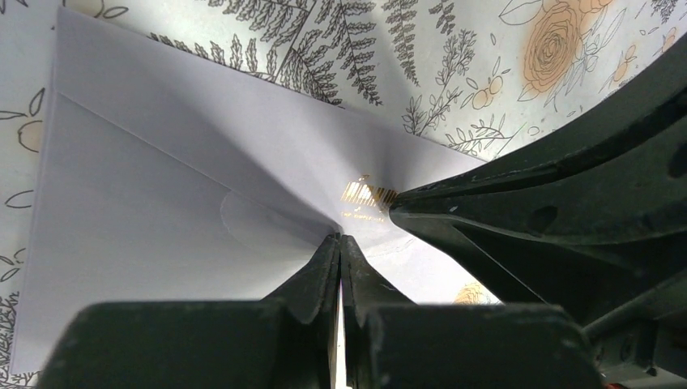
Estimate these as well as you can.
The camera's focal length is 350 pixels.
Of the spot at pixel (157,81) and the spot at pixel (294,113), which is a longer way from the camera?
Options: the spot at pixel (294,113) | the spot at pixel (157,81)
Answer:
the spot at pixel (294,113)
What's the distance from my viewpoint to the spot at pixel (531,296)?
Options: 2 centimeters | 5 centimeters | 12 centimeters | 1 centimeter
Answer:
12 centimeters
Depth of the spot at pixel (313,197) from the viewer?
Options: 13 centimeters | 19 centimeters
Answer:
13 centimeters
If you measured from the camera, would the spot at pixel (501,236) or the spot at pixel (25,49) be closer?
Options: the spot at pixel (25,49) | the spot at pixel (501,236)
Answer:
the spot at pixel (25,49)
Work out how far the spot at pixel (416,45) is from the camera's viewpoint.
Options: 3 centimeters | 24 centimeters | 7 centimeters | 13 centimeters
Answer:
13 centimeters
